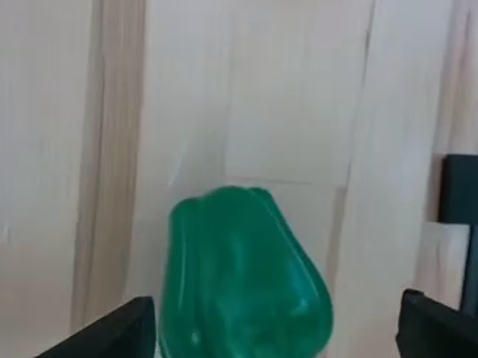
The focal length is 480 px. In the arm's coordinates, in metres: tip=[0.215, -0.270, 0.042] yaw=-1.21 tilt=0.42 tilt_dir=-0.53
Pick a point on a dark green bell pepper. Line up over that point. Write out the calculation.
Dark green bell pepper: pixel (244, 314)
Where the gripper would land: (263, 309)
Gap right in the image: about -0.004 m
Gap up in the image: about -0.002 m
Image right, in the arm's axes = (cos(yaw), sin(yaw)) = (cos(-1.21), sin(-1.21)) = (0.353, -0.936)
Image up, in the arm's axes = (-sin(yaw), cos(yaw)) = (0.936, 0.353)
Move = gap right * image right + gap up * image up = -0.004 * (0.353, -0.936) + (-0.002) * (0.936, 0.353) = (-0.003, 0.003) m
New position = tip + move = (0.215, -0.270) + (-0.003, 0.003) = (0.212, -0.267) m
Length of the move = sqrt((-0.003)^2 + 0.003^2) = 0.004 m
Lined up before the move (within 0.02 m)? 0.004 < 0.02, so yes
